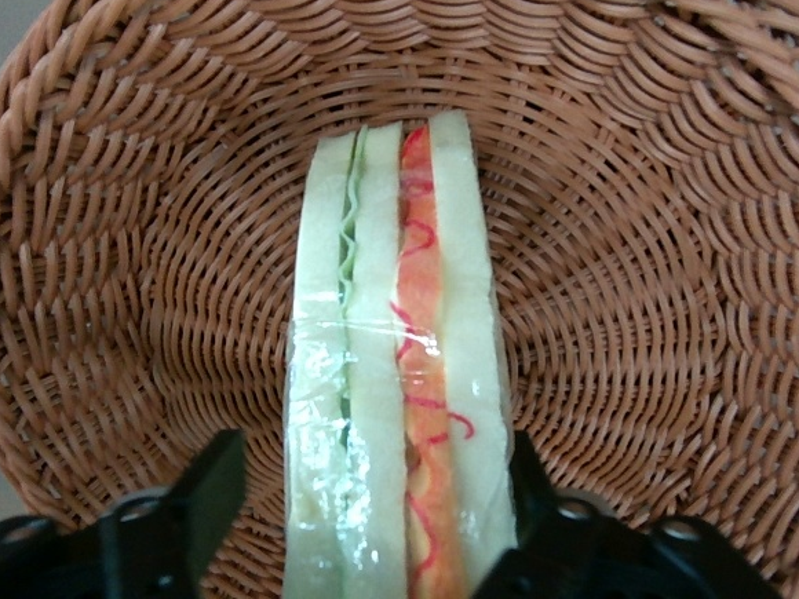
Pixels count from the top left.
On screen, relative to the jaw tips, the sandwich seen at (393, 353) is higher.
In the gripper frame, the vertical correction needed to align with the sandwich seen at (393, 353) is 4.0 cm up.
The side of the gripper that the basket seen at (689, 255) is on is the right.
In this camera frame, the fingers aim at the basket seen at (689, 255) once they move up.
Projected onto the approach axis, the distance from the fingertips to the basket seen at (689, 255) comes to 2.5 cm.
